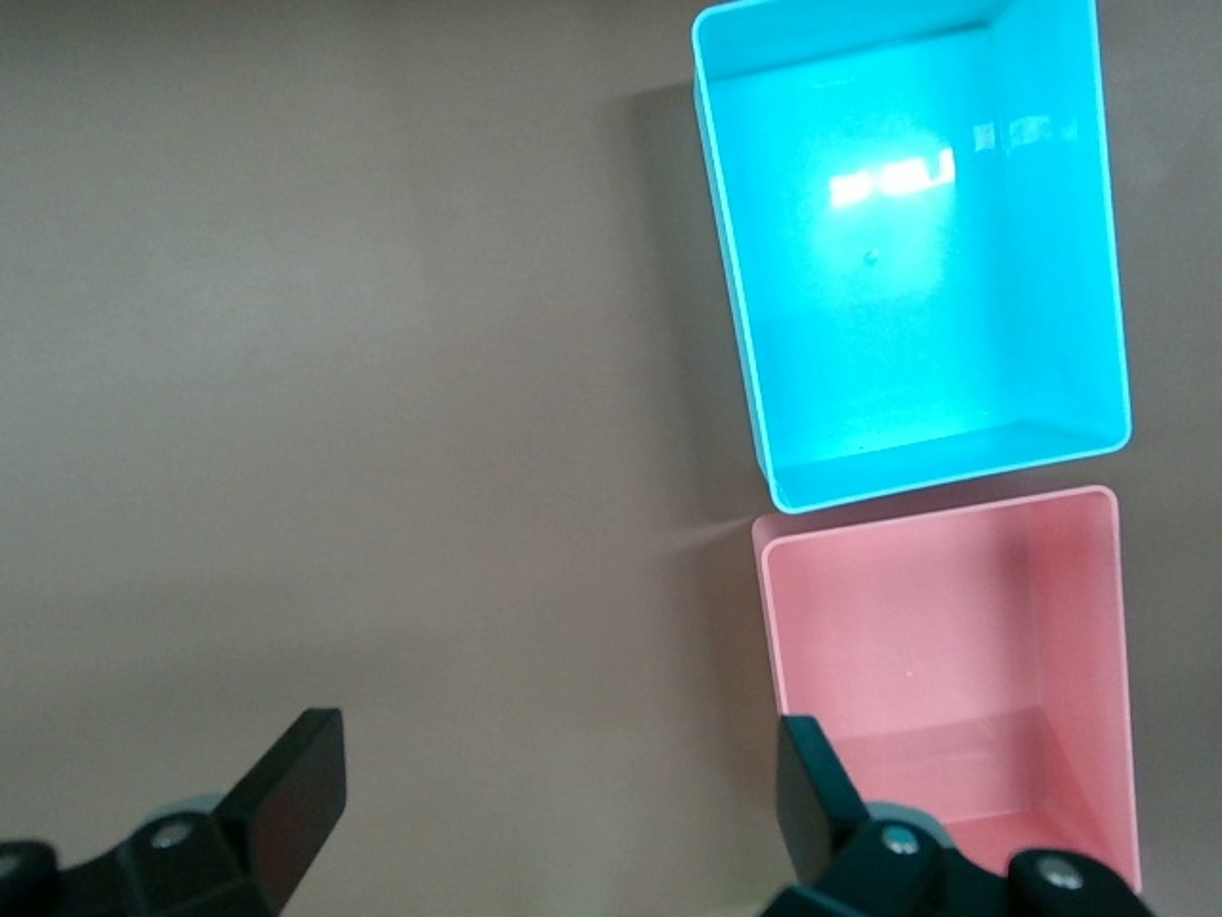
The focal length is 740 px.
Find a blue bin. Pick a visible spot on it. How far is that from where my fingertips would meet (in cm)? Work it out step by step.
Where the fingertips would meet: pixel (567, 730), depth ≈ 16.4 cm
Blue bin: pixel (905, 151), depth ≈ 54.2 cm
Ahead = object depth − fingertip depth = 54.2 − 16.4 = 37.8 cm
Right of the fingertips ≈ 22.5 cm
Down from the fingertips ≈ -28.9 cm
Total distance = √(ahead² + right² + down²) = √(37.8² + 22.5² + (-28.9)²) = 52.6 cm
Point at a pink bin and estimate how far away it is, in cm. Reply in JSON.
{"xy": [948, 640], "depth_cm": 60.2}
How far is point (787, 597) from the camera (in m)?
0.598
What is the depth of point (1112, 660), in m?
0.524
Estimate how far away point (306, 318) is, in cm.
56.8
